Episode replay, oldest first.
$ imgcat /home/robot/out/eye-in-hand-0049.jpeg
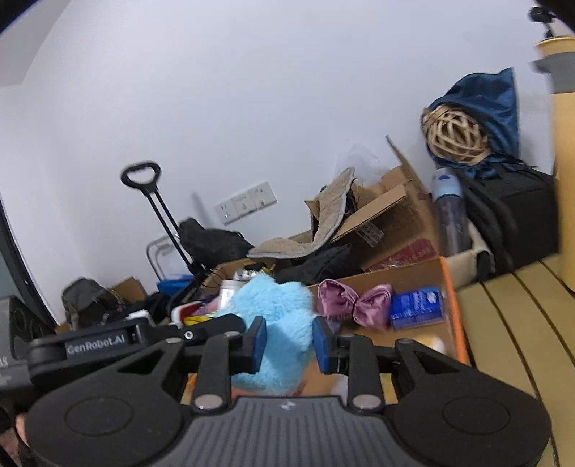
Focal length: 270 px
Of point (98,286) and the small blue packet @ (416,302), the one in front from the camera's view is the small blue packet @ (416,302).
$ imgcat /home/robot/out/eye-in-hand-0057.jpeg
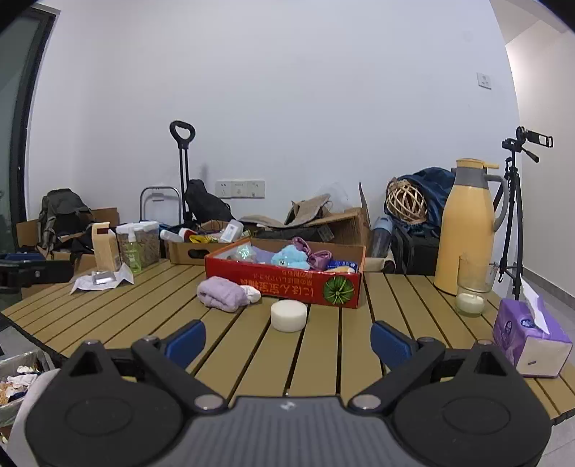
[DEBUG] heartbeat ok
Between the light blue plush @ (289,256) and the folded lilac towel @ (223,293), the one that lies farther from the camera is the light blue plush.
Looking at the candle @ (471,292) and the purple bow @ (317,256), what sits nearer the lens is the candle.
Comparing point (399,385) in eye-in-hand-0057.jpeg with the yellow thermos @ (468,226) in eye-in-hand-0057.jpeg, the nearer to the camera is point (399,385) in eye-in-hand-0057.jpeg.
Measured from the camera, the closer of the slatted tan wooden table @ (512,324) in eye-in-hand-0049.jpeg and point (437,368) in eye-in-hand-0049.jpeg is point (437,368) in eye-in-hand-0049.jpeg.
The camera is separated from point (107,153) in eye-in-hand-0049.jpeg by 112cm.
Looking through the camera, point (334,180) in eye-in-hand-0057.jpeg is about 122cm away.
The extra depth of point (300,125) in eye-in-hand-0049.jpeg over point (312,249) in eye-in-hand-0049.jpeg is 37cm.
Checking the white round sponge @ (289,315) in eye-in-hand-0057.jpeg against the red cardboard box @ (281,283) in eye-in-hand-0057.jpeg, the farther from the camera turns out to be the red cardboard box.
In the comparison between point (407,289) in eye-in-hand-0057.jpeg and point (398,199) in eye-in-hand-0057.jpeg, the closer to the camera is point (407,289) in eye-in-hand-0057.jpeg.
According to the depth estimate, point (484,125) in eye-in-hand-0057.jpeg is 102cm from the camera.
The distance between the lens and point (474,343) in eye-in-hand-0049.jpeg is 24cm.
